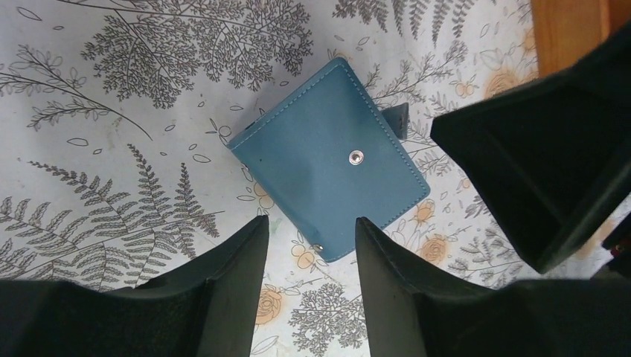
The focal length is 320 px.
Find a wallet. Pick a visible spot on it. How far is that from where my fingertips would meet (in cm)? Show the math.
Where the fingertips would meet: at (312, 222), depth: about 14.9 cm
Wallet: at (321, 152), depth: about 18.1 cm
Ahead = object depth - fingertip depth = 18.1 - 14.9 = 3.2 cm
Right of the fingertips: about 0.4 cm
Down from the fingertips: about -3.6 cm
Straight-line distance = sqrt(ahead^2 + right^2 + down^2) = sqrt(3.2^2 + 0.4^2 + (-3.6)^2) = 4.8 cm
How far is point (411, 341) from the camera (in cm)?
6.4
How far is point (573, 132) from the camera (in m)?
0.10
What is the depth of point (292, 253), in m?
0.22
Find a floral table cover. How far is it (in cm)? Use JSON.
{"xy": [138, 78], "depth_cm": 16.5}
